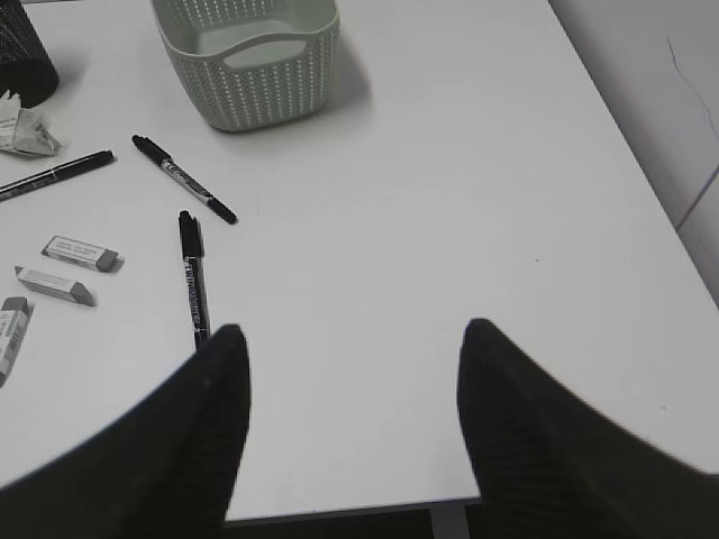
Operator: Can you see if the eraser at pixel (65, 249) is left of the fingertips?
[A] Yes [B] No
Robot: [A] Yes
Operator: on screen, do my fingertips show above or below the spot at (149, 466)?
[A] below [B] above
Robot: [B] above
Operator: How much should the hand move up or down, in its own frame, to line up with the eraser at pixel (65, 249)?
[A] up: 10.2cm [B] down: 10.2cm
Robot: [B] down: 10.2cm
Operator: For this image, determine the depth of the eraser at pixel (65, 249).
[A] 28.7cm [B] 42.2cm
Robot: [B] 42.2cm
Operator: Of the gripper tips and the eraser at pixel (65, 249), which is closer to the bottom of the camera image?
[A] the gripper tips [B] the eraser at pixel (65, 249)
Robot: [A] the gripper tips
